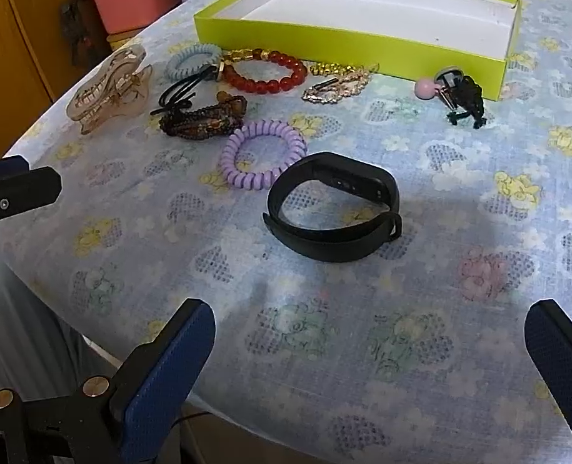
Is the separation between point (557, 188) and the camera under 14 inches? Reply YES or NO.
YES

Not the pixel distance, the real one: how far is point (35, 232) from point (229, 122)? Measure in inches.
6.2 inches

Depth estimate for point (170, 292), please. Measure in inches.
7.1 inches

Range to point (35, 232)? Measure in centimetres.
22.5 centimetres

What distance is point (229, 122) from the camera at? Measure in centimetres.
24.7 centimetres

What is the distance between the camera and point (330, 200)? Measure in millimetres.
198 millimetres

